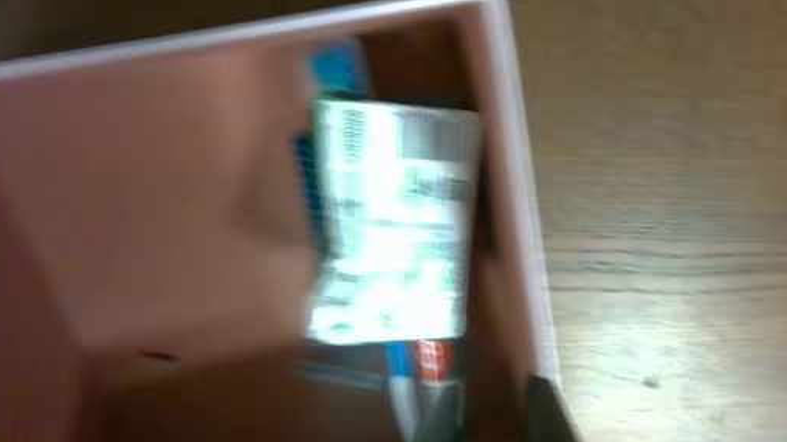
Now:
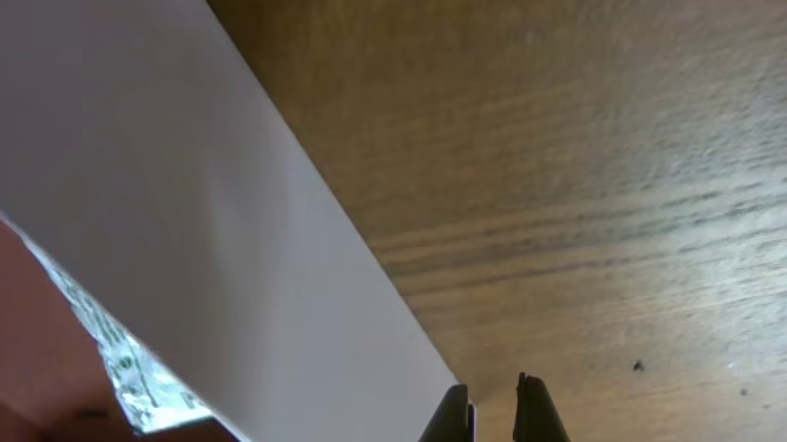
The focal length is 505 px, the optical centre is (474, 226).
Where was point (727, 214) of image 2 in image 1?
[738, 269]
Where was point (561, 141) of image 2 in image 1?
[653, 192]
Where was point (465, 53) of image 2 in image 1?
[614, 117]
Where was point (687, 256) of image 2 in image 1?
[706, 295]
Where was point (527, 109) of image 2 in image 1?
[639, 164]
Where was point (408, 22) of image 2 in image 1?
[586, 86]
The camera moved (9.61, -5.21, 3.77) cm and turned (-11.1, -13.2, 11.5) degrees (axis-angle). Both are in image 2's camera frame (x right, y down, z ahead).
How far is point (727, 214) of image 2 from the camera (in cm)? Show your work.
In image 1: (738, 269)
Lens distortion: small
Without the rotation = (738, 269) rotated by (11.1, 13.2, -11.5) degrees = (908, 93)
Disparity in x = 908 − 727 = 181 px
Pixels from centre = 908 − 474 = 434 px
Depth = (focal length × move right − pixels from centre × move ahead) / disparity = (505 × 9.61 − 434 × 3.77) / 181 = (4853.05 − 1636.18) / 181 = 3216.87 / 181 = 17.8 cm
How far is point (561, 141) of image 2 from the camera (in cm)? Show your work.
In image 1: (653, 192)
Lens distortion: small
Without the rotation = (653, 192) rotated by (11.1, 13.2, -11.5) degrees = (786, 26)
Disparity in x = 786 − 561 = 225 px
Pixels from centre = 786 − 474 = 312 px
Depth = (focal length × move right − pixels from centre × move ahead) / disparity = (505 × 9.61 − 312 × 3.77) / 225 = (4853.05 − 1176.24) / 225 = 3676.81 / 225 = 16.3 cm
